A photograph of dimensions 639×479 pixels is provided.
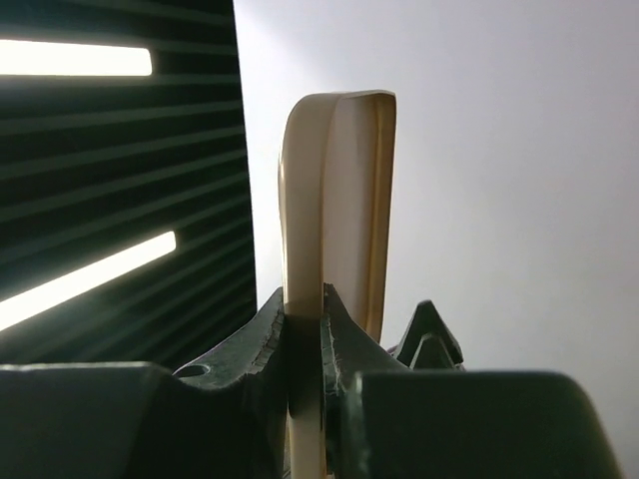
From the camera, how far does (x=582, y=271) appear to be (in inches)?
22.17

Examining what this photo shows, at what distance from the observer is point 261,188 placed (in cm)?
76.3

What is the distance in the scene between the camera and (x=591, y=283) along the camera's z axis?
22.19 inches

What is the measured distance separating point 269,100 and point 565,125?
1.507 feet

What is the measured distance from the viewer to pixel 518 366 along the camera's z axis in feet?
2.186

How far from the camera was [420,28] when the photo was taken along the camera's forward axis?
21.34 inches

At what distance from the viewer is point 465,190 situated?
0.597 meters

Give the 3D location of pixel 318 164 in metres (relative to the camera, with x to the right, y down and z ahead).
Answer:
(-0.001, -0.022, 0.109)

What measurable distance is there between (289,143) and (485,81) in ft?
1.691

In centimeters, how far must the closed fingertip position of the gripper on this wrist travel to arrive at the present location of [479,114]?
50.0

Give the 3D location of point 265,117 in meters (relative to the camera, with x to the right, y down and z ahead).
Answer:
(-0.101, -0.224, 0.706)

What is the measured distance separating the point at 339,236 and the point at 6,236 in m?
1.794

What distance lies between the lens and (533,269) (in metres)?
0.595

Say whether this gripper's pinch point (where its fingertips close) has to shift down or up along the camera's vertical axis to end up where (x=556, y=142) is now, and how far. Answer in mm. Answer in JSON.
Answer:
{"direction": "up", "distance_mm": 152}

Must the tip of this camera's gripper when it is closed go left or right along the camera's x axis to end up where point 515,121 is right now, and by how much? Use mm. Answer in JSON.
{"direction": "right", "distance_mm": 269}

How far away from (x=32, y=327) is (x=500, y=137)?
75.69 inches

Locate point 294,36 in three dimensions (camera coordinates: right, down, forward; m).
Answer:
(-0.044, -0.330, 0.628)

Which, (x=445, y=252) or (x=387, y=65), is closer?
(x=387, y=65)

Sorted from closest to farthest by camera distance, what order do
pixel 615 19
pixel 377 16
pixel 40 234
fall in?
1. pixel 615 19
2. pixel 377 16
3. pixel 40 234

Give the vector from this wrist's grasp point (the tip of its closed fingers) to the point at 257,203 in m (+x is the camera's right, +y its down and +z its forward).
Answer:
(-0.122, -0.097, 0.634)

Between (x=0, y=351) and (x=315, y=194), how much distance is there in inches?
79.69

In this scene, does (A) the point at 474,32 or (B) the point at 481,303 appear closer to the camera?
(A) the point at 474,32

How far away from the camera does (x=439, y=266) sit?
2.169 feet

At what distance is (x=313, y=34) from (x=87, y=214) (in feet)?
4.892

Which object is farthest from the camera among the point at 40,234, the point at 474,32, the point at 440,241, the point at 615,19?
the point at 40,234

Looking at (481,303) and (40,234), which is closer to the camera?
(481,303)

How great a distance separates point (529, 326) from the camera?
0.633 meters
